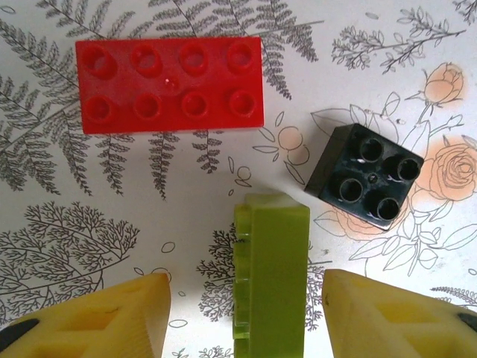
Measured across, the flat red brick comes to 31 mm.
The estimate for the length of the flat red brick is 62 mm.
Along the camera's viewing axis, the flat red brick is 99 mm out.
